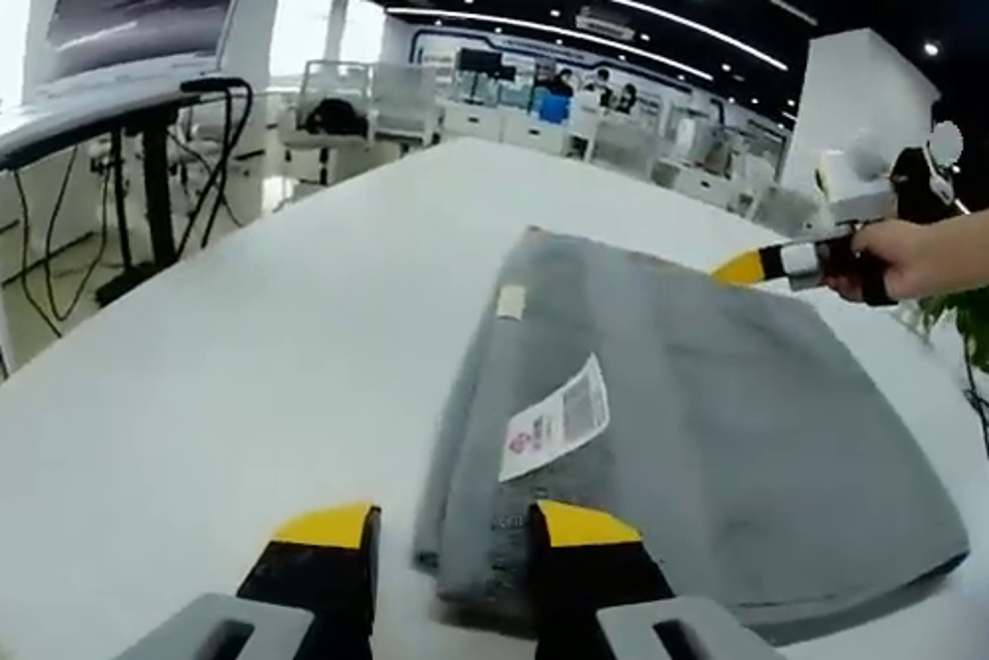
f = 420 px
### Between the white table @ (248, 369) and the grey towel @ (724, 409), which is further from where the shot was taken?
the grey towel

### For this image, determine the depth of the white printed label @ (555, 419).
14.6 cm

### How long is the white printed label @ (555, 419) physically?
4.7 cm

